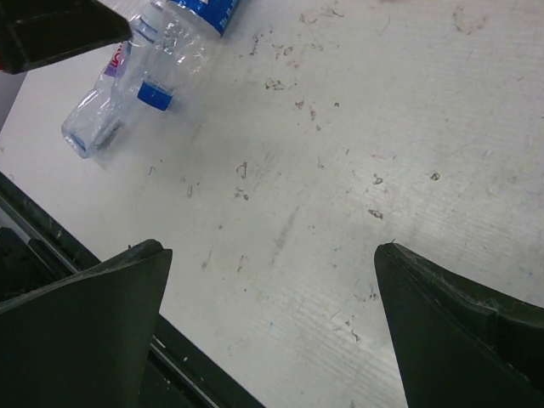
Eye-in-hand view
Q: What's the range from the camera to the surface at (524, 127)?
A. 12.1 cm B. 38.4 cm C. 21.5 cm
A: C
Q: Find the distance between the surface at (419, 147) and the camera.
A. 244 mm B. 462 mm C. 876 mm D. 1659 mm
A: A
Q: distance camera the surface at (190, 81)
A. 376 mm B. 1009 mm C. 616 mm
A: A
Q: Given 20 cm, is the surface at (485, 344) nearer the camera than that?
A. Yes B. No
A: A
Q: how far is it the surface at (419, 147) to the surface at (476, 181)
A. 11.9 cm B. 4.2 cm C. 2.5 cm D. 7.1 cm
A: B
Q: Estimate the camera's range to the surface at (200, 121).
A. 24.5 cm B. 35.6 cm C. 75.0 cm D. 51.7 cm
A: B
